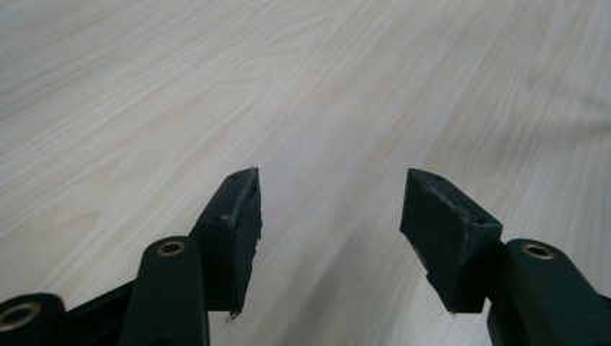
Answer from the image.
### Camera distance of pixel (333, 291)?
Approximately 14.8 cm.

### how far behind pixel (430, 293), depth-wise, is pixel (522, 72)?
It's 9.2 cm deeper.

### Could you estimate how far pixel (141, 136) is from the camera?
I'd say 19.9 cm.

### Tell me how far it is between pixel (430, 293) and pixel (141, 136).
18.9 cm

### i need the depth for pixel (268, 84)
22.8 cm.

### What's the straight distance from pixel (268, 84) over to pixel (333, 291)?
approx 15.1 cm

### What's the distance to pixel (467, 80) from the camera position?
Around 23.4 cm.

### Distance of pixel (291, 46) from the lens?
I'd say 25.4 cm.

